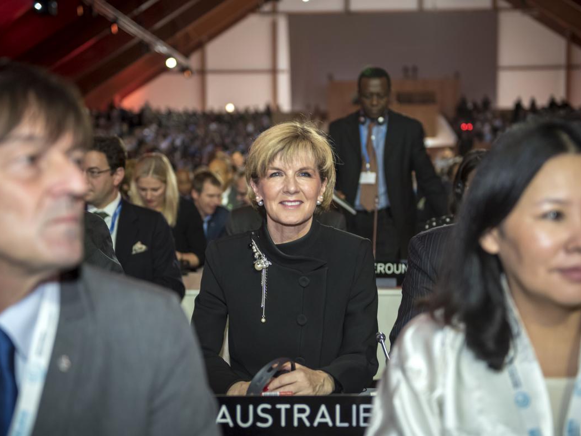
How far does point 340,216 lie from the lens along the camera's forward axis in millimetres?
3931

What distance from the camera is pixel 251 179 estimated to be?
2938mm

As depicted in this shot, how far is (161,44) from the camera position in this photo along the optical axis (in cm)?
1739

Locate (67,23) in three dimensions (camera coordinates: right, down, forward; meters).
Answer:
(-4.38, -3.82, 16.09)

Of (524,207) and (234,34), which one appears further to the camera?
(234,34)

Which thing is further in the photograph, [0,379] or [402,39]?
[402,39]

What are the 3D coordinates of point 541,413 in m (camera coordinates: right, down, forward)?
(0.45, 0.35, 1.46)

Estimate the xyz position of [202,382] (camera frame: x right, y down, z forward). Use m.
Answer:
(-0.15, 0.28, 1.38)

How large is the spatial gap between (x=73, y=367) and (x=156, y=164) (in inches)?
169

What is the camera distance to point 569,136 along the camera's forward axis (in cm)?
151

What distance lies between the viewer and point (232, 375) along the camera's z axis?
8.47 ft

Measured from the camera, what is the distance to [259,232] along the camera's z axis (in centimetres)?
282

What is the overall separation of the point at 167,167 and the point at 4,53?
36.0 ft

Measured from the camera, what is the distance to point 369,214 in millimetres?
5248

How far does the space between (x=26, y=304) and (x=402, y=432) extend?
27.6 inches

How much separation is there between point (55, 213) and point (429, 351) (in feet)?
2.40

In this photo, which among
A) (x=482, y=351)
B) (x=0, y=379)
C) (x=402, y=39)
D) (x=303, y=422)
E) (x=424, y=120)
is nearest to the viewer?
(x=0, y=379)

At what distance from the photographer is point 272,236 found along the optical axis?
2.84 metres

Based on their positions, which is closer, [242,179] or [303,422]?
[303,422]

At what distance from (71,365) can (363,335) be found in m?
1.55

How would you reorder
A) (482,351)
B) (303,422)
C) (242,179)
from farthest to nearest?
(242,179) → (303,422) → (482,351)

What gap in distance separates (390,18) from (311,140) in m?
22.1

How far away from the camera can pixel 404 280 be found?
2618 millimetres
